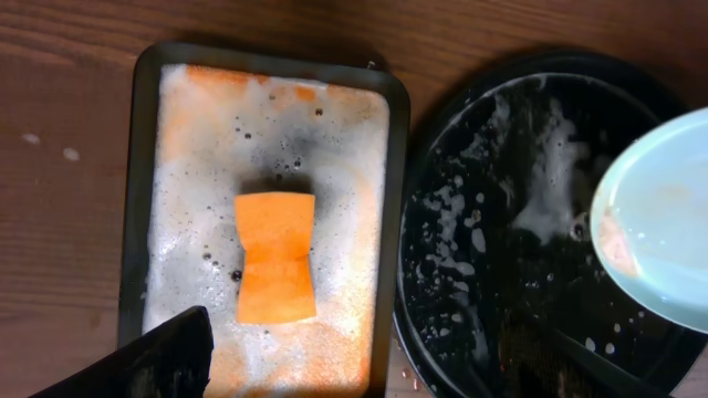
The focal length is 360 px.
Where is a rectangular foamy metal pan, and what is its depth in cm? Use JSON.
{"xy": [254, 123], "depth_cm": 27.3}
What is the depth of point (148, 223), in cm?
25.6
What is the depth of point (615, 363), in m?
0.342
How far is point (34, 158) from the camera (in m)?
0.249
